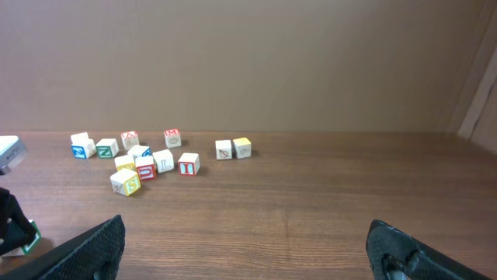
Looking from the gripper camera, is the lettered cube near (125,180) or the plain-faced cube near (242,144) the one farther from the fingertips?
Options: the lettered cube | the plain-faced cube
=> the plain-faced cube
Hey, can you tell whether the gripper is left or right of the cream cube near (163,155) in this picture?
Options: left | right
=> right
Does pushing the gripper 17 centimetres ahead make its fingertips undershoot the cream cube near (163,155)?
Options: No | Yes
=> Yes
